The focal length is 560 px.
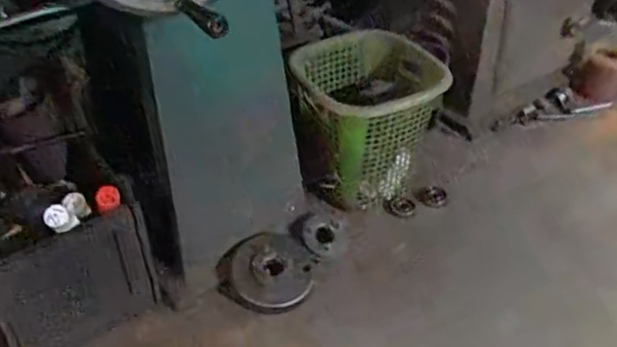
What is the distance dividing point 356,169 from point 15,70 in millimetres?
598

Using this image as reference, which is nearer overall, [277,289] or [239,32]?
[239,32]

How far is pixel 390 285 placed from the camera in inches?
37.60

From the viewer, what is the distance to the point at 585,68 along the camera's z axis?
137.0cm

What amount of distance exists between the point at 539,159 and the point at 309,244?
47.3 cm

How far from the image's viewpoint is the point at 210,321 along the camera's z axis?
0.956m

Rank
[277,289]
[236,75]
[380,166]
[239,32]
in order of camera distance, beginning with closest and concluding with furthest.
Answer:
[239,32] → [236,75] → [277,289] → [380,166]

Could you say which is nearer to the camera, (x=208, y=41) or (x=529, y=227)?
(x=208, y=41)

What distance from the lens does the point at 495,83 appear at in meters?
1.378

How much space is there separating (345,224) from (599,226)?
484 millimetres

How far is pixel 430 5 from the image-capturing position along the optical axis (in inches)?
57.19

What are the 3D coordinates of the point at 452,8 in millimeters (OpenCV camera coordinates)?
(369, -422, 1438)

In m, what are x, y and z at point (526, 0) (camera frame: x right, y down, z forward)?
(0.483, -0.382, 1.238)

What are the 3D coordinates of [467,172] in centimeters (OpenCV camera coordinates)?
(31.6, -0.2, 111.4)

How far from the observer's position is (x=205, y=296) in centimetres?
96.7

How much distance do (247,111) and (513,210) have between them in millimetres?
553

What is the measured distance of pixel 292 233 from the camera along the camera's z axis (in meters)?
1.035

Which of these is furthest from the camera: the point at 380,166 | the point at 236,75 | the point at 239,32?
the point at 380,166

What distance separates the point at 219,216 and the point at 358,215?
274 mm

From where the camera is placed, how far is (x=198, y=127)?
92.9cm

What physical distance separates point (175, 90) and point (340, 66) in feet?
1.355

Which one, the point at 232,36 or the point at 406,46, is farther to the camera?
the point at 406,46

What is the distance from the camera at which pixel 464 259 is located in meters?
1.078
